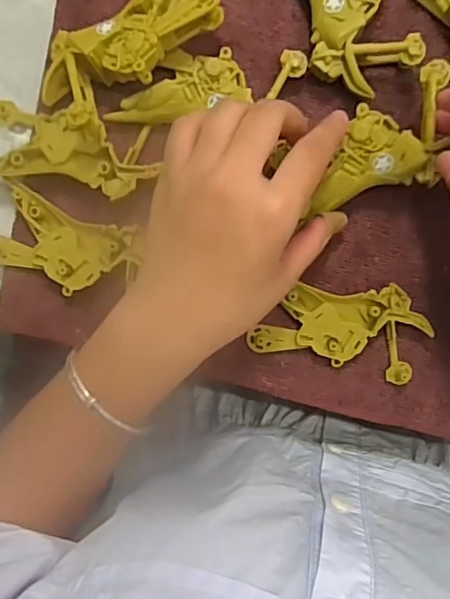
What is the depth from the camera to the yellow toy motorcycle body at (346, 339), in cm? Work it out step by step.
Edge pixels: (248, 334), (413, 373)
Actual size parallel to the image plane ≈ 9.7 cm
Apparent size = √((413 - 248)² + (373 - 334)²) = 170 px
Focal length ≈ 550 px
Depth = focal length × actual size / apparent size = 550 × 9.7 / 170 = 31.4 cm
